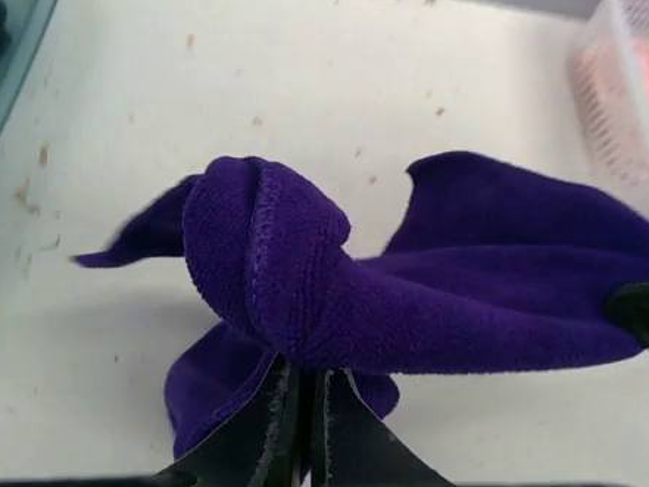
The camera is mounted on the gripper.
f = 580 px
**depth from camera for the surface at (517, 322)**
16.7 cm

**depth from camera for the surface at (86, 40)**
45.0 cm

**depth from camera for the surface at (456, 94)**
54.7 cm

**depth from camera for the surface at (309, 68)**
50.5 cm

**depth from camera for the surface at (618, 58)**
50.5 cm

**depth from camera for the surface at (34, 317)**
38.3 cm

